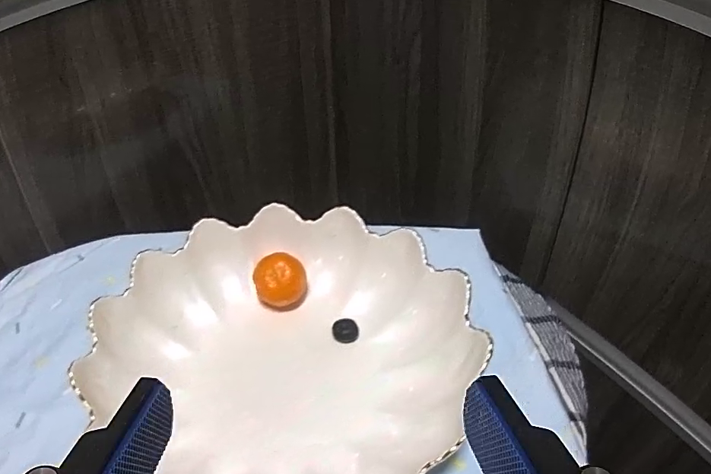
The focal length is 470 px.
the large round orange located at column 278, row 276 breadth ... 4.5 cm
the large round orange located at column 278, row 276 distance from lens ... 38.6 cm
